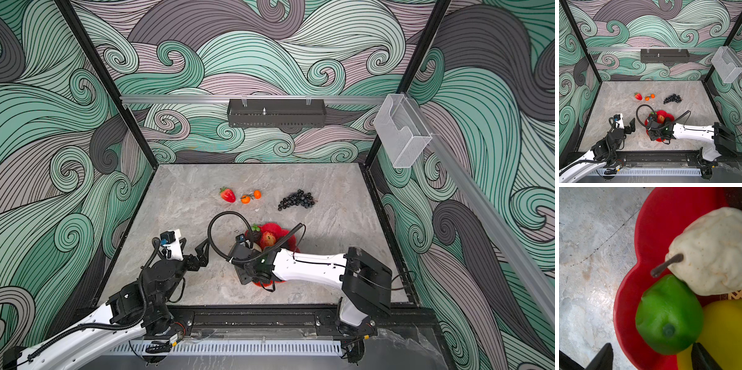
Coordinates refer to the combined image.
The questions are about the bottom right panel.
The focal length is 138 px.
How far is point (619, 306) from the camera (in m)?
0.11
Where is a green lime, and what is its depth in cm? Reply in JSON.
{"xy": [668, 316], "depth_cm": 7.9}
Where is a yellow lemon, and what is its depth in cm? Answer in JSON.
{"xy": [737, 338], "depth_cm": 9.4}
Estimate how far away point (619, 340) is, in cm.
11.3
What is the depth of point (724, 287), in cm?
9.1
